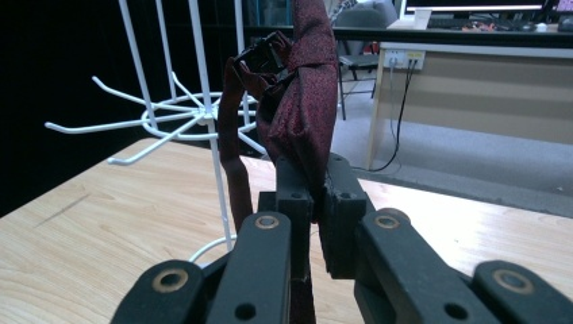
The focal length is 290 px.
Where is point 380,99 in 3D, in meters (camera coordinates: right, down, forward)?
(0.480, -0.318, 1.492)

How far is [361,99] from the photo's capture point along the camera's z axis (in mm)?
2785

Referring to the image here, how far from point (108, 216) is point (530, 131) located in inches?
64.04

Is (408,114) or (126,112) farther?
(408,114)

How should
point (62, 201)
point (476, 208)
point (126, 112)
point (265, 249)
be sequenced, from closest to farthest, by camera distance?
point (265, 249) → point (476, 208) → point (62, 201) → point (126, 112)

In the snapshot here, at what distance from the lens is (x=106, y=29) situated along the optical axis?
97.8cm

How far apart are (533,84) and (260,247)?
5.185 ft

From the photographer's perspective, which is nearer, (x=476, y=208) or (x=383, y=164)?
(x=476, y=208)

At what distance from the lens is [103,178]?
0.529 meters

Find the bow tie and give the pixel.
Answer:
(304, 107)

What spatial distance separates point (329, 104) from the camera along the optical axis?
0.093 meters

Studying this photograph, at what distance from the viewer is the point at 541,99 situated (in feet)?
4.021

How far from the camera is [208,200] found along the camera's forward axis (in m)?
0.460

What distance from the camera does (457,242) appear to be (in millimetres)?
374

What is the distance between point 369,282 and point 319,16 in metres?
0.087

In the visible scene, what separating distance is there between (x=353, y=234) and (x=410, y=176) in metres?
1.769

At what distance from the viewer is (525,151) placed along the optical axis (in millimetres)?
1845

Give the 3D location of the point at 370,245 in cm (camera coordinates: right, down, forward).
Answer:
(1.9, 1.9, 6.7)
